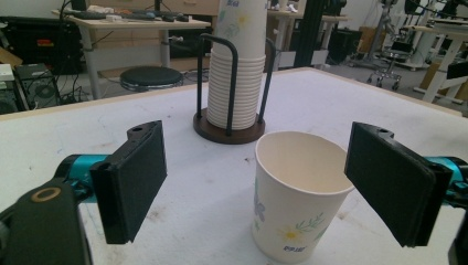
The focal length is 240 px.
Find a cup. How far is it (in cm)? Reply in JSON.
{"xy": [298, 190], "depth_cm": 13.3}
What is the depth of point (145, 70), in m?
1.282
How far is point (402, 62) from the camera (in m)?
4.163
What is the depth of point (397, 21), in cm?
425.7
